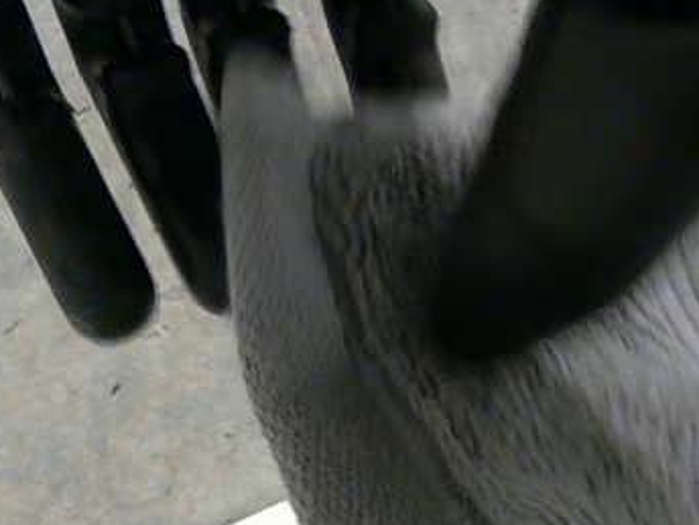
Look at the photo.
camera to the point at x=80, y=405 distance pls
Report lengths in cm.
Roughly 44.0 cm from the viewpoint.
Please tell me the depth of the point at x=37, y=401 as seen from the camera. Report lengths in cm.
The camera is 43.1 cm from the point at x=37, y=401.
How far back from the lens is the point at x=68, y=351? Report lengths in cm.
That's 44.3 cm.
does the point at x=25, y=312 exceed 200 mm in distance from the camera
Yep.
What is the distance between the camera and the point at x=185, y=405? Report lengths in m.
Maybe 0.464 m.
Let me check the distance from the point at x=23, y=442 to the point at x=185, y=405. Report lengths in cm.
About 9.1 cm.
